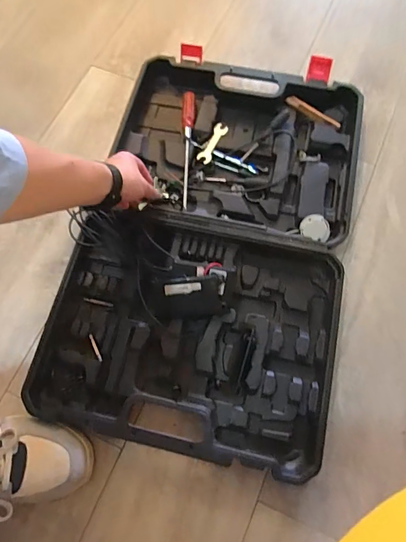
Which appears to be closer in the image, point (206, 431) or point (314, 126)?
point (206, 431)

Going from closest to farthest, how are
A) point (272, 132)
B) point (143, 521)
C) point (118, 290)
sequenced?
point (143, 521)
point (118, 290)
point (272, 132)

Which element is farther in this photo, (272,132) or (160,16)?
(160,16)

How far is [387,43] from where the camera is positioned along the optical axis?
792 mm

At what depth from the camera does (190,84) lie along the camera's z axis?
759 millimetres

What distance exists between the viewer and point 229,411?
0.561 metres

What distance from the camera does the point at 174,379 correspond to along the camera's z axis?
57.6cm

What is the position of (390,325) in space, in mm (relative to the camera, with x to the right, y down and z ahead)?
(289, 85, 607)

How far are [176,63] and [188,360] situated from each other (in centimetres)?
54.9

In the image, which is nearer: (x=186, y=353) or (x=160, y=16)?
(x=186, y=353)

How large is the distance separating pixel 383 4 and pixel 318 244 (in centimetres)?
60.9

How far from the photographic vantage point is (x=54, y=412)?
55.7 cm

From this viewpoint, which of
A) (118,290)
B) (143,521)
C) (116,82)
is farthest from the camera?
(116,82)

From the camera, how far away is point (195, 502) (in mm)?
539

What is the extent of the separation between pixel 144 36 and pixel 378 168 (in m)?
0.539

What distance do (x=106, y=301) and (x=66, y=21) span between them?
2.119 feet

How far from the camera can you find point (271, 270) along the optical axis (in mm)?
635

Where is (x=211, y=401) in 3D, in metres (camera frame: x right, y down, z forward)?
(0.012, 0.188, 0.565)

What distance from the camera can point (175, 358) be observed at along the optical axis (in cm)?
58.4

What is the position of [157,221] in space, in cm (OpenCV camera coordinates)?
(-7.3, -7.9, 63.2)

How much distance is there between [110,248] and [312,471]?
0.431 m

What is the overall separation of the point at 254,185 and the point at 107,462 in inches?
19.26

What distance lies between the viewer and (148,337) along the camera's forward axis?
0.593 meters
